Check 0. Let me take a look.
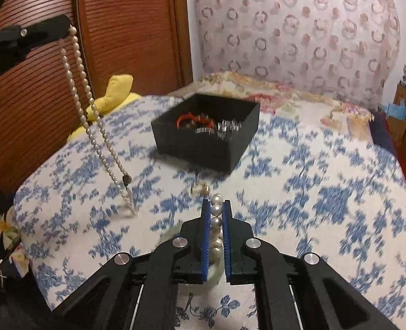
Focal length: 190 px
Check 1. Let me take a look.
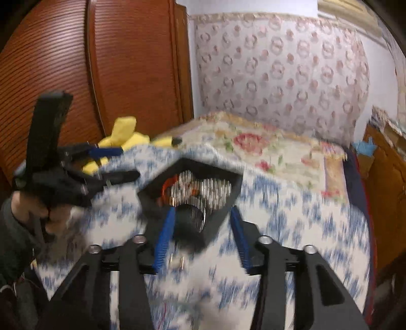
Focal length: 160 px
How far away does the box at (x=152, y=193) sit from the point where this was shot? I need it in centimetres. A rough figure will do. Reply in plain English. The camera is 26 cm from the box at (x=152, y=193).
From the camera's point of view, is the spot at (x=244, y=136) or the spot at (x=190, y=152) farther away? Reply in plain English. The spot at (x=244, y=136) is further.
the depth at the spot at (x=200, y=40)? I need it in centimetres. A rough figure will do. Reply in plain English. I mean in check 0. The spot at (x=200, y=40) sits about 195 cm away.
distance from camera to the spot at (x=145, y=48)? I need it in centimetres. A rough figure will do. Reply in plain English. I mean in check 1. Its depth is about 77 cm.
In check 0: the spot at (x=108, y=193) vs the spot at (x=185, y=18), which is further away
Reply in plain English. The spot at (x=185, y=18) is deeper.
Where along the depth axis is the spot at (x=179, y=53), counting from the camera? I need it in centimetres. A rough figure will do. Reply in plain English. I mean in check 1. Depth: 103 cm.
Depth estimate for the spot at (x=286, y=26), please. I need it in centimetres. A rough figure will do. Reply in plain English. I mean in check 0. Approximately 138 cm.
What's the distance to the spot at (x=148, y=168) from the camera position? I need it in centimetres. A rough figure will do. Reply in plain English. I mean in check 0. It's 28 cm away.
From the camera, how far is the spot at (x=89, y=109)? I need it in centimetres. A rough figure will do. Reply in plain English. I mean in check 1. Looks like 67 cm.
